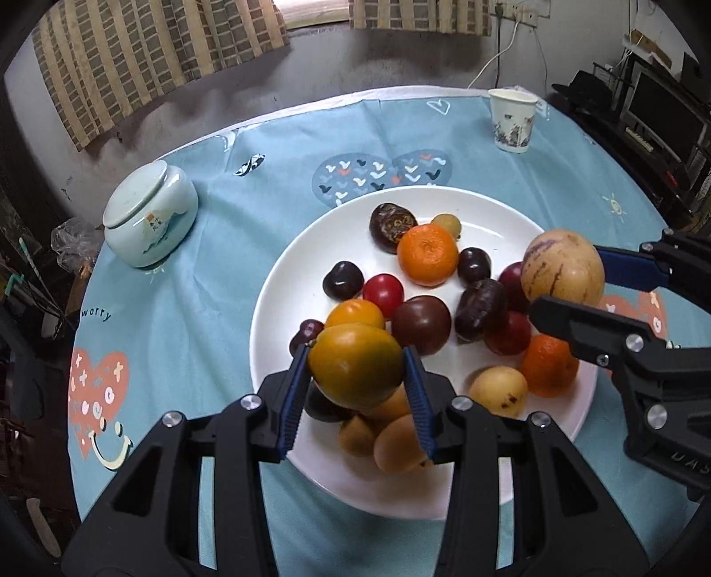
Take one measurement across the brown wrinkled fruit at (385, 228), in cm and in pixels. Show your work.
True size ≈ 3.8 cm
Opposite edges: (375, 242), (403, 207)
Size in pixels = sqrt((403 - 375)^2 + (242 - 207)^2) = 45 px
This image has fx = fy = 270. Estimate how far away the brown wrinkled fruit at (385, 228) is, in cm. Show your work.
Depth = focal length * true size / size in pixels = 270 * 3.8 / 45 = 22.8 cm
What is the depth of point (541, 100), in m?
0.388
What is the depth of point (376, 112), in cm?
36.9
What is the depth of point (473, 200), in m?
0.222
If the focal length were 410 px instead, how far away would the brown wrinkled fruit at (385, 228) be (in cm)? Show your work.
Depth = focal length * true size / size in pixels = 410 * 3.8 / 45 = 34.6 cm
